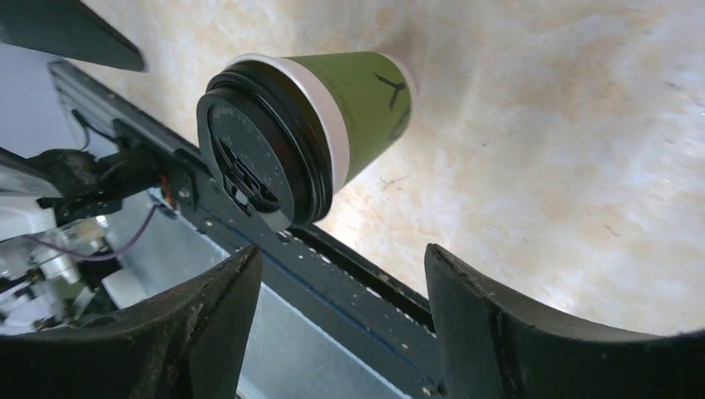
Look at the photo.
1. How far away does point (483, 350) sit from the point where this was shot (inches)? A rough figure will do. Return JSON.
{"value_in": 3}
2. Who's closer to the camera, point (470, 110) or point (603, 61)? Return JSON.
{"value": "point (603, 61)"}
3. What's the distance to point (669, 229) from the camera position (inches)? A rough figure will do. Return JSON.
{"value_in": 8}
4. For this image, determine the depth of point (600, 221). Measure in inches. A rough figure will do. Return JSON.
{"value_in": 8}
5. How far does the camera sit from point (506, 96) (inches)? A rough figure will do. Return JSON.
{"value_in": 8}
